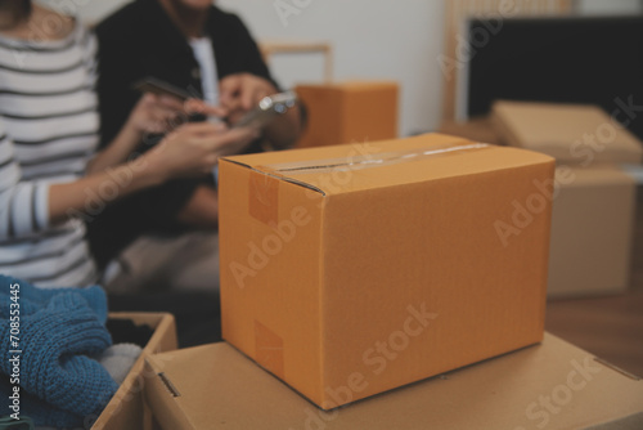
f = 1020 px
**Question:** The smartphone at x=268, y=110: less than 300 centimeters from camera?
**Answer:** yes

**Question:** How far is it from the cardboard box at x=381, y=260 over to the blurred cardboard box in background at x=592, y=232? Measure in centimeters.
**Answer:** 96.0 centimeters

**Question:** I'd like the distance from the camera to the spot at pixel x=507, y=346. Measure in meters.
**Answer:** 1.225 meters

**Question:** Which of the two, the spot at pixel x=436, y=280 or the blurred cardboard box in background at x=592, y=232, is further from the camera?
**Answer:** the blurred cardboard box in background at x=592, y=232

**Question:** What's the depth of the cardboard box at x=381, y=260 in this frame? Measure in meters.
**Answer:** 1.106 meters

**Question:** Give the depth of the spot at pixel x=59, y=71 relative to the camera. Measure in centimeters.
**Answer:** 175.0 centimeters

